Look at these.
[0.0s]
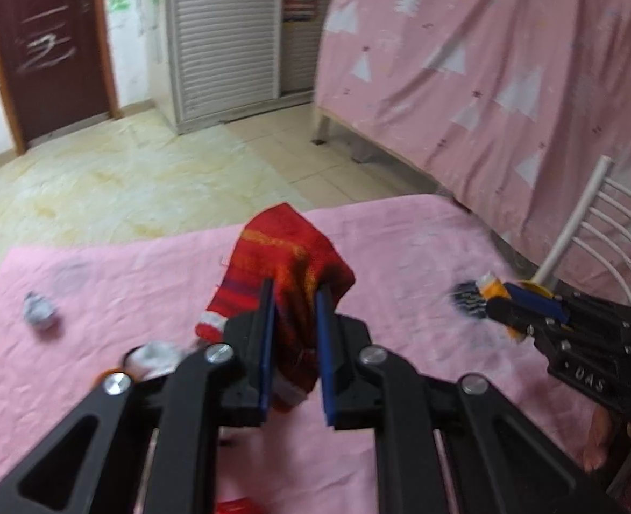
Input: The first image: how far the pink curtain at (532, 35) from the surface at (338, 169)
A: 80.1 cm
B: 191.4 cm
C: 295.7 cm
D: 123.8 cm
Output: D: 123.8 cm
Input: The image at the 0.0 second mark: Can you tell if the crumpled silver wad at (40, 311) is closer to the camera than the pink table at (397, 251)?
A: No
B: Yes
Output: B: Yes
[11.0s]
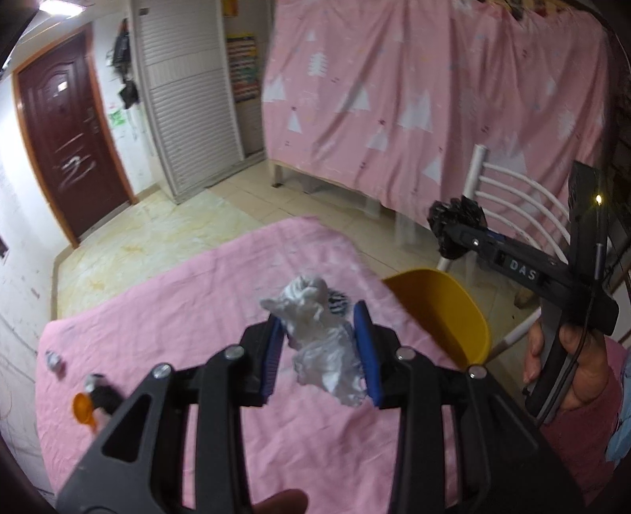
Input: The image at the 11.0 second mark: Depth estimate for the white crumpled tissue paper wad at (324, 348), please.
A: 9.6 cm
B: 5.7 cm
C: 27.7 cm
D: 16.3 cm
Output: A: 9.6 cm
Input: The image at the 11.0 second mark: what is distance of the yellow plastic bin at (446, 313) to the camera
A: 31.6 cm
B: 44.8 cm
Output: B: 44.8 cm
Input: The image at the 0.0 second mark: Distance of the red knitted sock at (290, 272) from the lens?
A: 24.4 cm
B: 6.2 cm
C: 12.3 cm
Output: C: 12.3 cm
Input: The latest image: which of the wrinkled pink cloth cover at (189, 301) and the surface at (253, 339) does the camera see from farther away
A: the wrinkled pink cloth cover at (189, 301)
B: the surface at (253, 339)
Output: A: the wrinkled pink cloth cover at (189, 301)
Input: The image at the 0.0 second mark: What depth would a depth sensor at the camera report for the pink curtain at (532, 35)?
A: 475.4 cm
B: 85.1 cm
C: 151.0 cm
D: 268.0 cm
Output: B: 85.1 cm
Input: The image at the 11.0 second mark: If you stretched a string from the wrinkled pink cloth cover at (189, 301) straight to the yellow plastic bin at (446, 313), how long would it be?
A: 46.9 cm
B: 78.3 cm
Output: A: 46.9 cm
